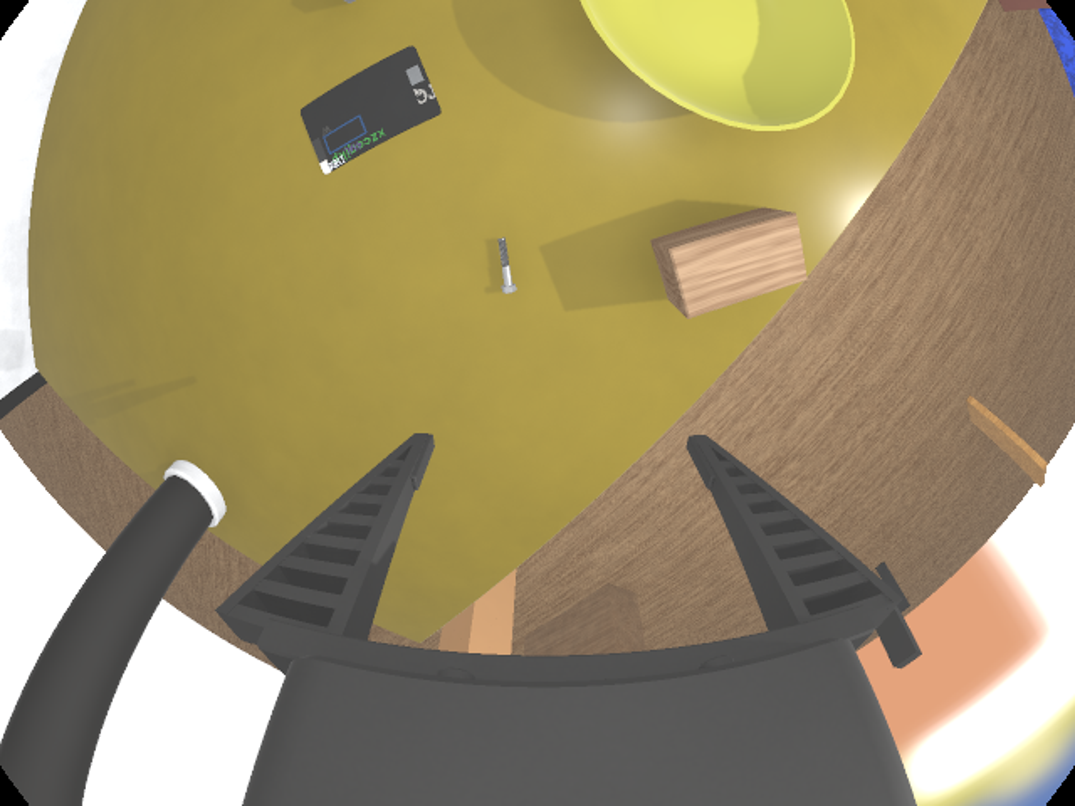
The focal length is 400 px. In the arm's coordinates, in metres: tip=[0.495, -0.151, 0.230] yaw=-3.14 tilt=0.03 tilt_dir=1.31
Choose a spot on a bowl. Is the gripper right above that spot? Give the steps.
Bowl: at (736, 54)
Spot straight below the gripper: (552, 295)
Offset right in the picture: about 0.111 m
Offset up in the picture: about 0.171 m
Picture right, in the arm's axes = (cos(yaw), sin(yaw)) = (cos(-3.14), sin(-3.14)) = (-1.000, -0.002)
Picture up, in the arm's axes = (-sin(yaw), cos(yaw)) = (0.002, -1.000)
Move = offset right * picture right + offset up * picture up = 0.111 * (-1.000, -0.002) + 0.171 * (0.002, -1.000) = (-0.111, -0.171) m
Target = tip + move = (0.495, -0.151) + (-0.111, -0.171) = (0.384, -0.322) m
Distance to move = sqrt((-0.111)^2 + (-0.171)^2) = 0.204 m
Lined up (within 0.02 m)? 0.204 >= 0.02, so no
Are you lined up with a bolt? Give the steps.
Bolt: at (506, 267)
Spot straight below the gripper: (552, 295)
Offset right in the picture: about -0.029 m
Offset up in the picture: about 0.019 m
Picture right, in the arm's axes = (cos(yaw), sin(yaw)) = (cos(-3.14), sin(-3.14)) = (-1.000, -0.002)
Picture up, in the arm's axes = (-sin(yaw), cos(yaw)) = (0.002, -1.000)
Move = offset right * picture right + offset up * picture up = -0.029 * (-1.000, -0.002) + 0.019 * (0.002, -1.000) = (0.029, -0.019) m
Target = tip + move = (0.495, -0.151) + (0.029, -0.019) = (0.524, -0.170) m
Distance to move = sqrt(0.029^2 + (-0.019)^2) = 0.035 m
Lined up (within 0.02 m)? 0.035 >= 0.02, so no
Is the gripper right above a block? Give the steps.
Block: at (729, 259)
Spot straight below the gripper: (552, 295)
Offset right in the picture: about 0.095 m
Offset up in the picture: about 0.037 m
Picture right, in the arm's axes = (cos(yaw), sin(yaw)) = (cos(-3.14), sin(-3.14)) = (-1.000, -0.002)
Picture up, in the arm's axes = (-sin(yaw), cos(yaw)) = (0.002, -1.000)
Move = offset right * picture right + offset up * picture up = 0.095 * (-1.000, -0.002) + 0.037 * (0.002, -1.000) = (-0.095, -0.037) m
Target = tip + move = (0.495, -0.151) + (-0.095, -0.037) = (0.400, -0.188) m
Distance to move = sqrt((-0.095)^2 + (-0.037)^2) = 0.102 m
Lined up (within 0.02 m)? 0.102 >= 0.02, so no
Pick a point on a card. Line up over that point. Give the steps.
Card: at (370, 109)
Spot straight below the gripper: (552, 295)
Offset right in the picture: about -0.113 m
Offset up in the picture: about 0.127 m
Picture right, in the arm's axes = (cos(yaw), sin(yaw)) = (cos(-3.14), sin(-3.14)) = (-1.000, -0.002)
Picture up, in the arm's axes = (-sin(yaw), cos(yaw)) = (0.002, -1.000)
Move = offset right * picture right + offset up * picture up = -0.113 * (-1.000, -0.002) + 0.127 * (0.002, -1.000) = (0.113, -0.127) m
Target = tip + move = (0.495, -0.151) + (0.113, -0.127) = (0.608, -0.278) m
Distance to move = sqrt(0.113^2 + (-0.127)^2) = 0.170 m
Lined up before the move (within 0.02 m)? 0.170 >= 0.02, so no
